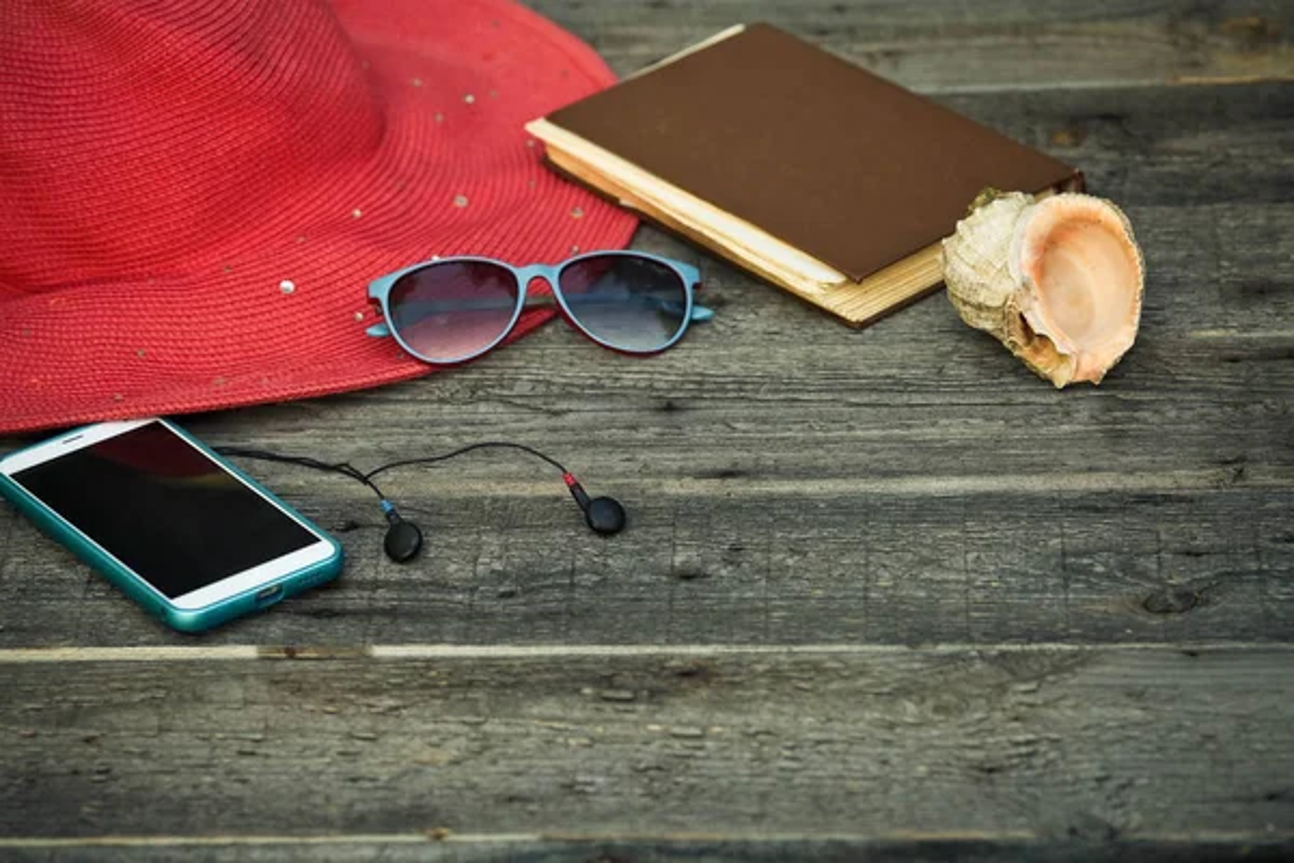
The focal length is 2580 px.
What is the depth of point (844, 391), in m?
1.023
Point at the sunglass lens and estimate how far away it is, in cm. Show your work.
Position in the image: (626, 300)
Endpoints: (561, 279), (686, 322)
Apparent size = sqrt((686 - 561)^2 + (322 - 279)^2) = 132 px
True size: about 5.4 cm
Depth = focal length * true size / apparent size = 2580 * 5.4 / 132 = 105.5 cm
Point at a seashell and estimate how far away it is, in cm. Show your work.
Position in the image: (1049, 281)
Endpoints: (960, 221), (1133, 339)
Apparent size = sqrt((1133 - 960)^2 + (339 - 221)^2) = 209 px
True size: about 8.2 cm
Depth = focal length * true size / apparent size = 2580 * 8.2 / 209 = 101.2 cm
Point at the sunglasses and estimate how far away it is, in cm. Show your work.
Position in the image: (501, 296)
Endpoints: (380, 305), (708, 309)
Apparent size = sqrt((708 - 380)^2 + (309 - 305)^2) = 328 px
True size: about 13.4 cm
Depth = focal length * true size / apparent size = 2580 * 13.4 / 328 = 105.4 cm
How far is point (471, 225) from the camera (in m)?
1.111
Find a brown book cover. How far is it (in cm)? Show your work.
Position in the image: (803, 154)
Endpoints: (531, 128), (1079, 184)
Apparent size = sqrt((1079 - 531)^2 + (184 - 128)^2) = 551 px
True size: about 23.8 cm
Depth = focal length * true size / apparent size = 2580 * 23.8 / 551 = 111.4 cm
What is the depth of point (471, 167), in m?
1.144
